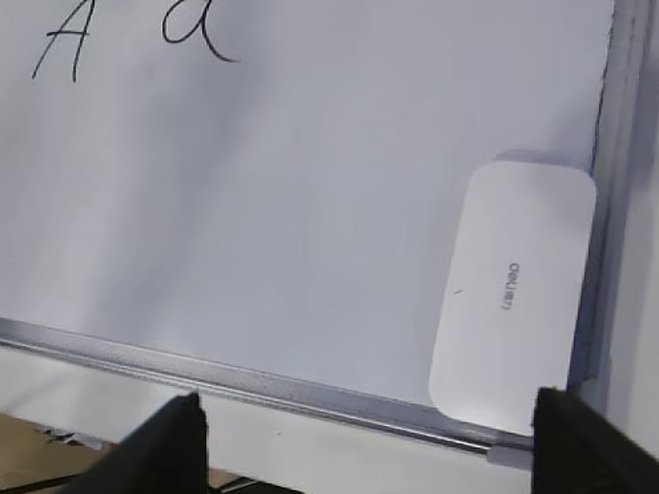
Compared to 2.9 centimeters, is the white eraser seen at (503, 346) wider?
yes
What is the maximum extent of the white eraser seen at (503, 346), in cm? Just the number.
13.2
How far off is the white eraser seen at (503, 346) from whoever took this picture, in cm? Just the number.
30.3
